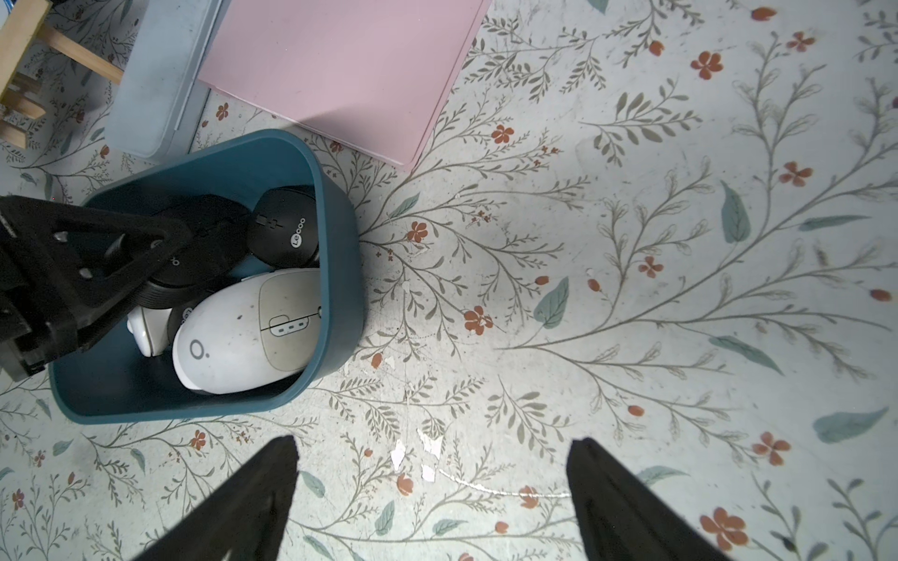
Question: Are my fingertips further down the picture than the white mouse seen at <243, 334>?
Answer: Yes.

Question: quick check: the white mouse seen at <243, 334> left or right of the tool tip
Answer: Easy: left.

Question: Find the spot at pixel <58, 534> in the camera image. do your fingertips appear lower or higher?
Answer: The fingertips are higher in the camera image.

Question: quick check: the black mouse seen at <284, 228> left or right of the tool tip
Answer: Easy: left.

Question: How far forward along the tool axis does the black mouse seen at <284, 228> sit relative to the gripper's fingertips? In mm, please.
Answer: Around 157 mm to go.

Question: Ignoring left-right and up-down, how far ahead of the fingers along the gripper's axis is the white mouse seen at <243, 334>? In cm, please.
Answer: Estimated 8.8 cm.

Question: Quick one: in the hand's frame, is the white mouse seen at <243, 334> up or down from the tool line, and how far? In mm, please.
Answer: It's 25 mm down in the gripper's frame.

